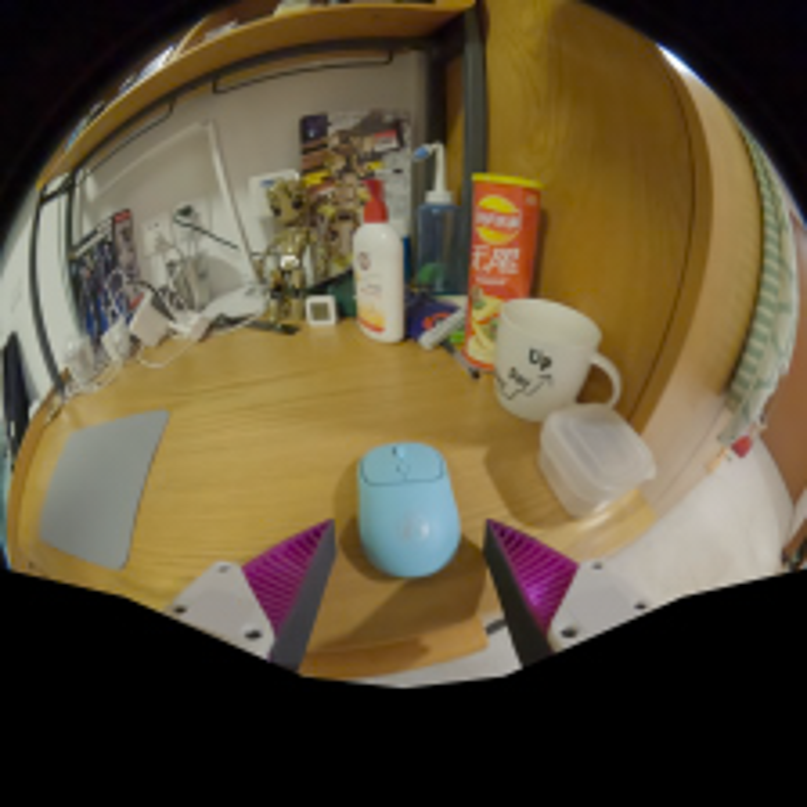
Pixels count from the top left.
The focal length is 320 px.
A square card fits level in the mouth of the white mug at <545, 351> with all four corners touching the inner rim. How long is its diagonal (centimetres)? 8.6
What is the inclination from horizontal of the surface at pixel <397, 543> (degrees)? 13
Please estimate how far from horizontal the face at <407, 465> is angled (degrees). 9
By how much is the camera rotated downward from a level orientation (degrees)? 40
